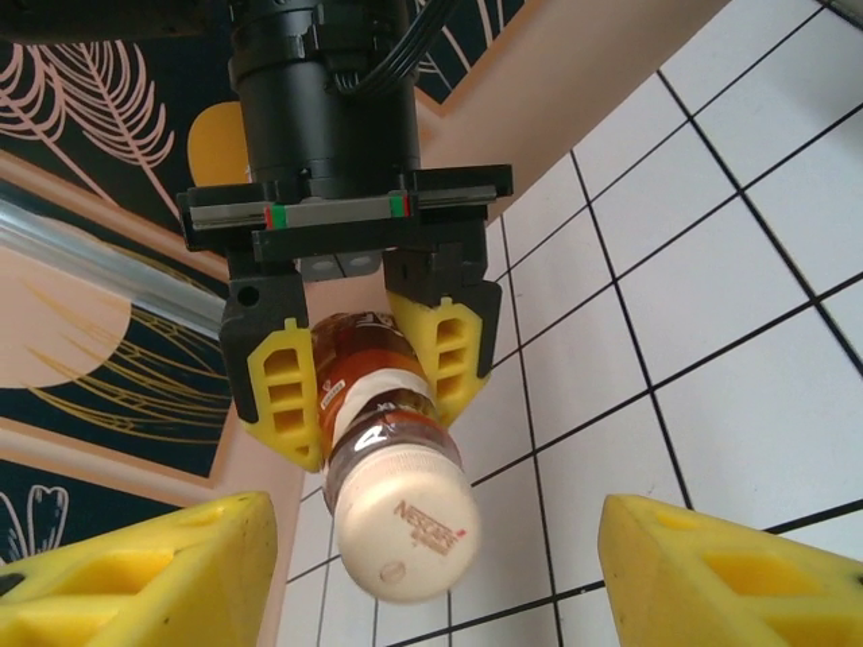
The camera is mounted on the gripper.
Please find the distance between the plastic bottle at pixel (397, 488) and the gripper's fingertips. Use centimeters. Format: JSON
Answer: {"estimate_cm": 2.2}
